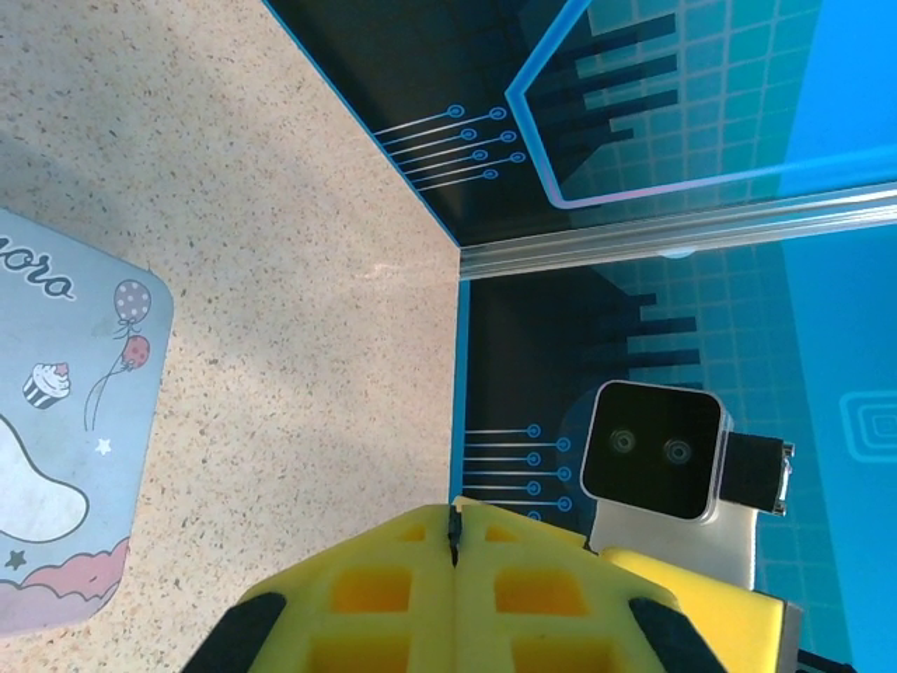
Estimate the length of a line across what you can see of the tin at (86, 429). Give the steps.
Real span ≈ 13.0 cm
Opposite edges: (86, 246), (86, 619)
Apparent span = 619 − 246 = 373 px
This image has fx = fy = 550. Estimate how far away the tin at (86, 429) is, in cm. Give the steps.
Depth = focal length × real span / apparent span = 550 × 13.0 / 373 = 19.2 cm
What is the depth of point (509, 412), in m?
0.748
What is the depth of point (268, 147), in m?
0.412
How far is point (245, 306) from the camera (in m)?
0.375
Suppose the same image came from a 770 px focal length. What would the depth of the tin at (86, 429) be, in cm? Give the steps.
Depth = focal length × real span / apparent span = 770 × 13.0 / 373 = 26.8 cm
